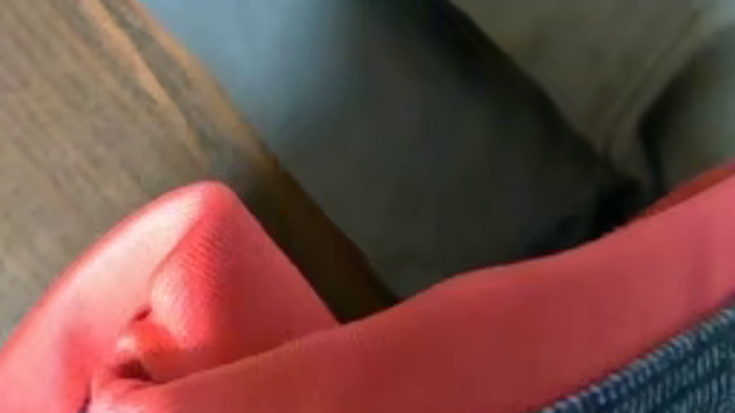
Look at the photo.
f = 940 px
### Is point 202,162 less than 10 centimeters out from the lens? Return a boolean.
false

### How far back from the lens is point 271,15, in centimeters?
16.8

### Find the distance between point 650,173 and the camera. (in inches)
6.0

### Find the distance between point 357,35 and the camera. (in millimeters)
165

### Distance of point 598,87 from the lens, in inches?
5.6

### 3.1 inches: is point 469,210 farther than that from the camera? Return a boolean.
true

